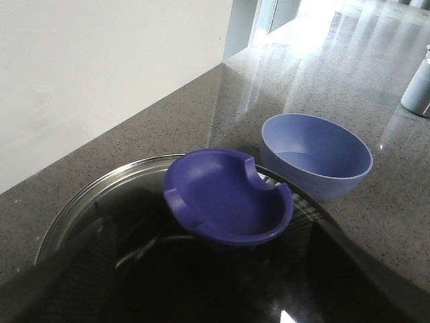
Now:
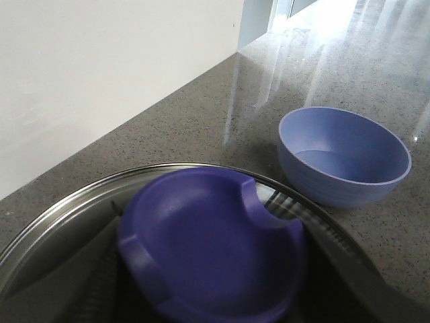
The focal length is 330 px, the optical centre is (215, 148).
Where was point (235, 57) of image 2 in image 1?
[220, 67]
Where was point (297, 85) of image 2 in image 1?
[276, 95]
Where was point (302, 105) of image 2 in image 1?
[281, 113]
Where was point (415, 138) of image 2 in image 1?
[380, 145]
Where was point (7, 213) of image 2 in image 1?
[15, 201]
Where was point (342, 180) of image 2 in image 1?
[315, 175]
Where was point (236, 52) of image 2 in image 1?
[222, 63]
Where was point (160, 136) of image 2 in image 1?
[153, 137]
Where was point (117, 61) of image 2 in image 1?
[117, 67]
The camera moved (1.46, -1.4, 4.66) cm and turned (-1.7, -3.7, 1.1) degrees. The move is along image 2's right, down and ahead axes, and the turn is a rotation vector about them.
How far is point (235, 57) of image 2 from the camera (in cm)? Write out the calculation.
Same point in image 1: (220, 67)
Lens distortion: small
Without the rotation = (220, 67) rotated by (1.7, 3.7, -1.1) degrees = (240, 56)
Parallax in x = 240 − 235 = 5 px, too small to triangulate
Depth ≈ 70.8 cm
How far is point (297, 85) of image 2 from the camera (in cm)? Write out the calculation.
Same point in image 1: (276, 95)
Lens distortion: small
Without the rotation = (276, 95) rotated by (1.7, 3.7, -1.1) degrees = (298, 83)
Parallax in y = 83 − 85 = -2 px, too small to triangulate
Depth ≈ 63.7 cm
